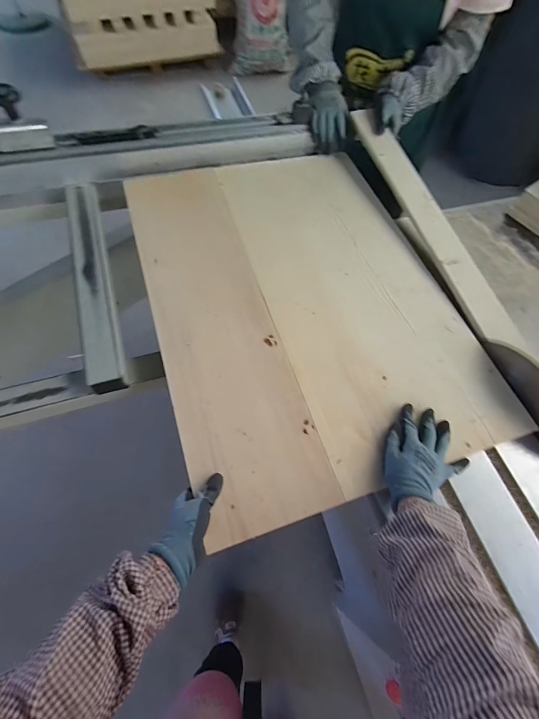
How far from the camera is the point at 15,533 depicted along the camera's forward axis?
4.171 feet

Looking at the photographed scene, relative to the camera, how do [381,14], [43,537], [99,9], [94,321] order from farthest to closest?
[99,9] → [43,537] → [381,14] → [94,321]

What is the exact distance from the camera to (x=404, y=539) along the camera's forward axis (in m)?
0.34

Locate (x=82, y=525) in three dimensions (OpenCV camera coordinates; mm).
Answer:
(-867, 780, 1432)

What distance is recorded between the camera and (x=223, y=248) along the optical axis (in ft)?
2.25

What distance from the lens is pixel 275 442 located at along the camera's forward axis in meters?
0.49

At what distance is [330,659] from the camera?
970mm

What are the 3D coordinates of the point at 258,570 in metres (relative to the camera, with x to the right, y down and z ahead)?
(-0.037, 0.735, 1.036)

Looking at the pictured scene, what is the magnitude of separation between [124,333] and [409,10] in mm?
1113

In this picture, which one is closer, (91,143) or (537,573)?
(537,573)

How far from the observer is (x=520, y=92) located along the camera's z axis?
1656mm

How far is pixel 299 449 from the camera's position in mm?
484

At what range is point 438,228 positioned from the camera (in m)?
0.69

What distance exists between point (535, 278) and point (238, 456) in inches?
28.59

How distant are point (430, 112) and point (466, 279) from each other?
635 millimetres

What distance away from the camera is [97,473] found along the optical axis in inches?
59.59

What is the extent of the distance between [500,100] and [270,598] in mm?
2577

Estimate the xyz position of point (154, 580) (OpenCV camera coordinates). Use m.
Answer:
(-0.123, 0.240, 0.325)

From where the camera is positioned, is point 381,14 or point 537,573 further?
point 381,14

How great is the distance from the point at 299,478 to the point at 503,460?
0.35 metres

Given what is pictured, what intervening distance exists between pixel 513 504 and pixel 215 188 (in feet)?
2.78

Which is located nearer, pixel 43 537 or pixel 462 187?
pixel 43 537

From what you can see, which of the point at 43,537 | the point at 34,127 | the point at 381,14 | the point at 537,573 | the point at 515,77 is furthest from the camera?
the point at 515,77
